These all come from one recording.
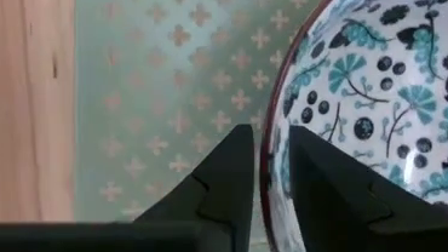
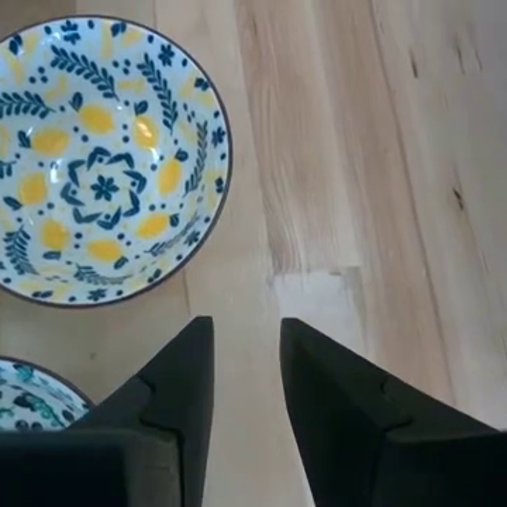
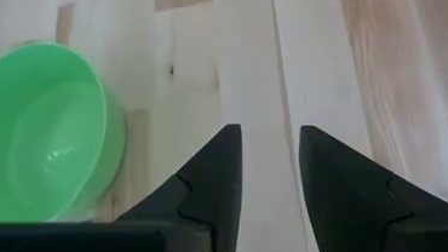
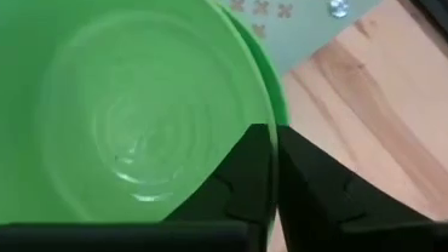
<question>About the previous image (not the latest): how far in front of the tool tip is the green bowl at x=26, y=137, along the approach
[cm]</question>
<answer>15.8</answer>
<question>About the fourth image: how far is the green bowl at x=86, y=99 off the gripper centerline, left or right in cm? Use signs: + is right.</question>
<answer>-6.3</answer>
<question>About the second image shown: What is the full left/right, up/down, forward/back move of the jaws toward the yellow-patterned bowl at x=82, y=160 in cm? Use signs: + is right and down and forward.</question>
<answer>-7.1, -2.1, 13.7</answer>
